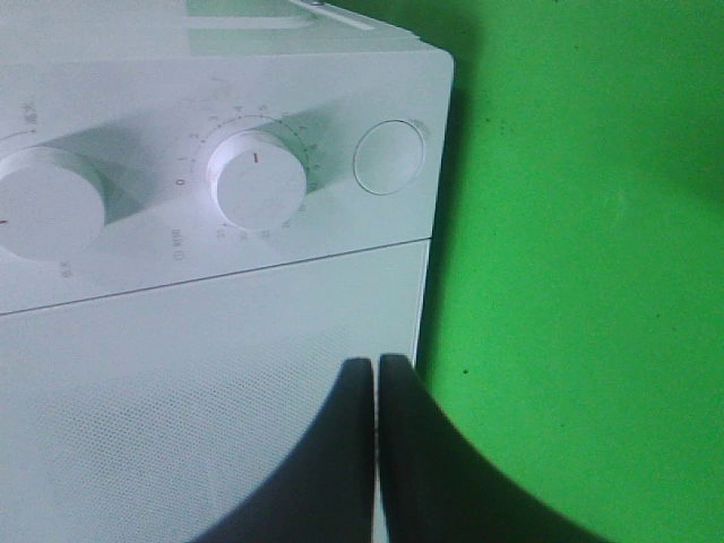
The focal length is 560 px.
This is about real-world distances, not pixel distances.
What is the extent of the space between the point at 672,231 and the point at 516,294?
84 millimetres

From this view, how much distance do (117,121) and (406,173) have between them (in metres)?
0.124

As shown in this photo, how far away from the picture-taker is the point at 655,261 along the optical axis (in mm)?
182

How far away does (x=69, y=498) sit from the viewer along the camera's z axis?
0.270 meters

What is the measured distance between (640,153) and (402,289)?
0.142 metres

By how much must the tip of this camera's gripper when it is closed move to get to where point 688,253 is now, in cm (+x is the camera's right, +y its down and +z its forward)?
(9.8, -3.0, 5.1)

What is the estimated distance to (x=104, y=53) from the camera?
194 mm

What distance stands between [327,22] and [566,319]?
188 millimetres

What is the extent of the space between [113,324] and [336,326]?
105mm

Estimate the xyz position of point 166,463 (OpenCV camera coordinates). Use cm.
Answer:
(-9.8, 10.7, 28.7)

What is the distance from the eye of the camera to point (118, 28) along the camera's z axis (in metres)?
0.223

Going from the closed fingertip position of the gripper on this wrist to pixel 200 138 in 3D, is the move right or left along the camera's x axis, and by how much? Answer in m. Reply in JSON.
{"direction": "left", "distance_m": 0.062}

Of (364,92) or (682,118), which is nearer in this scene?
(682,118)

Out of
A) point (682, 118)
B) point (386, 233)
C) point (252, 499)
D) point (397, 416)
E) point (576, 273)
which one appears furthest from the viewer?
point (386, 233)

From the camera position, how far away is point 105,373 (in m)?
0.251

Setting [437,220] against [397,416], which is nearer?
[397,416]

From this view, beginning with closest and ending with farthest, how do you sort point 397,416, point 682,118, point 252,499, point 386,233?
1. point 252,499
2. point 397,416
3. point 682,118
4. point 386,233

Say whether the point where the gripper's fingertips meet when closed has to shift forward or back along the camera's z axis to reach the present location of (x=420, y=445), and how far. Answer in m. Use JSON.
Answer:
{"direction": "back", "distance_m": 0.037}

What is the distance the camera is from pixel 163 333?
0.252 meters

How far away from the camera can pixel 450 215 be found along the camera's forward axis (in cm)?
29.5

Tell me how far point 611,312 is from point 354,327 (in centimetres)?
13.3

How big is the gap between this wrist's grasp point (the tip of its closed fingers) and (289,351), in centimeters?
17.1

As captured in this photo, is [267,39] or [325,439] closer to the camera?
[325,439]

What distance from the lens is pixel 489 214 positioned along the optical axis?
26.5 cm

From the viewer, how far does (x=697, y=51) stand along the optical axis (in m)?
0.162

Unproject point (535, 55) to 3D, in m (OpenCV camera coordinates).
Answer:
(0.067, -0.076, 0.222)

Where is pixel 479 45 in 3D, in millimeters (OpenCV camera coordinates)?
(52, -92, 255)
